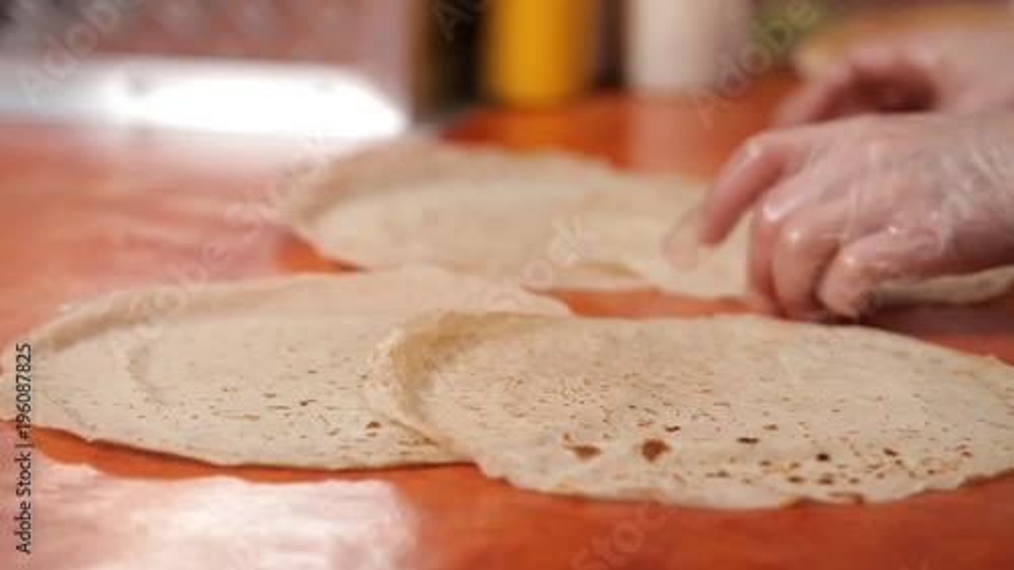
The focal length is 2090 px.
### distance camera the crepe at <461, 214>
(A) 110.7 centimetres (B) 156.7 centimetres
A

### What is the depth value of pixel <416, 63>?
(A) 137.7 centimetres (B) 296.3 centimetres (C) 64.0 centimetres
A

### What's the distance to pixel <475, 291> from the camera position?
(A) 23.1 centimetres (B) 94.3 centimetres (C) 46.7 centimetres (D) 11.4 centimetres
B

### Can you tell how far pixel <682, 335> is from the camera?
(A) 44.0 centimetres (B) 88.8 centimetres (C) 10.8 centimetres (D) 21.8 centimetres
B

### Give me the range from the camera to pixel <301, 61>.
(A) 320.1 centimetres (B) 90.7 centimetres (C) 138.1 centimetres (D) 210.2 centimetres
C

